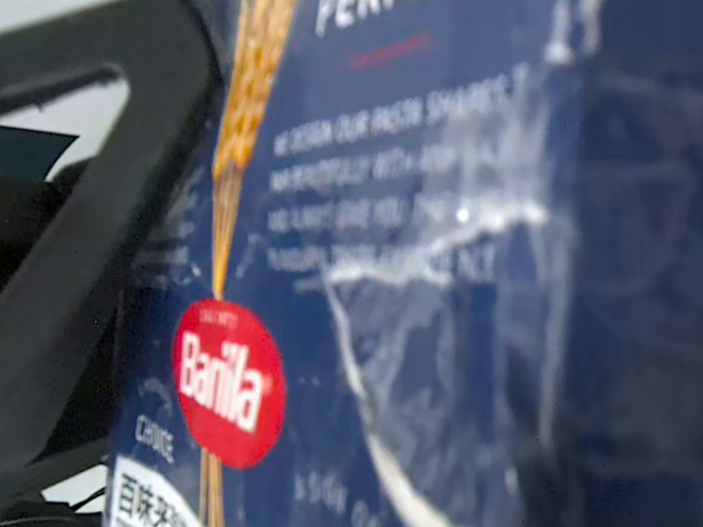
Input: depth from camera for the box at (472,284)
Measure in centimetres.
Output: 5.9 centimetres
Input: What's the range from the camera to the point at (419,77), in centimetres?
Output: 6.8 centimetres
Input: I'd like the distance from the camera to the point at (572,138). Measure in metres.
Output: 0.052 metres
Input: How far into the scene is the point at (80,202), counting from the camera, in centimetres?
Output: 12.8 centimetres
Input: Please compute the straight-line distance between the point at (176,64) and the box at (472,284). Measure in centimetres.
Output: 8.3 centimetres
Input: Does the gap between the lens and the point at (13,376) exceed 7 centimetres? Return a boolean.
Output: True
